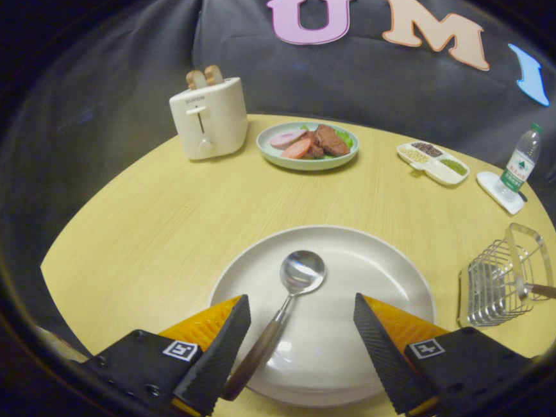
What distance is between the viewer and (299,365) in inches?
5.36

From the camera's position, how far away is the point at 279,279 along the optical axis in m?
0.206

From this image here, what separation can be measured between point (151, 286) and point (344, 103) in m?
0.703

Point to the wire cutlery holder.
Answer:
[498, 286]

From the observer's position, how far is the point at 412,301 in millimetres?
159

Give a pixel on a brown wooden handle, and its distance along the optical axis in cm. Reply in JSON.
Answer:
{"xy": [263, 346], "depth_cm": 14.0}

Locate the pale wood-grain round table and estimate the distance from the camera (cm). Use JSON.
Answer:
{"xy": [161, 215], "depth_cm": 32.2}

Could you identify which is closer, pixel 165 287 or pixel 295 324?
pixel 295 324

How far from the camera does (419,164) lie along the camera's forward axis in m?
0.341

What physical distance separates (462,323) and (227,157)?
20.19 inches

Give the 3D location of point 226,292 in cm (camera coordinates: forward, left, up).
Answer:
(18.3, 5.1, -9.0)

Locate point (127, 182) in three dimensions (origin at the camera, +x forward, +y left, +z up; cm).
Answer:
(43.5, 39.3, 8.0)

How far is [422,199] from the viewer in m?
0.286

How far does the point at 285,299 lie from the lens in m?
0.186

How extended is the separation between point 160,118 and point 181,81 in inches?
8.02

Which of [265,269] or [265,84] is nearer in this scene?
[265,269]

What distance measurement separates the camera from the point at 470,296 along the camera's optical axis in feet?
0.438

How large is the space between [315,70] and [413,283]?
681 millimetres

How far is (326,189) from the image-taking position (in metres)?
0.327

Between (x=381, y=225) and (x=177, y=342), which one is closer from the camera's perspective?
(x=177, y=342)
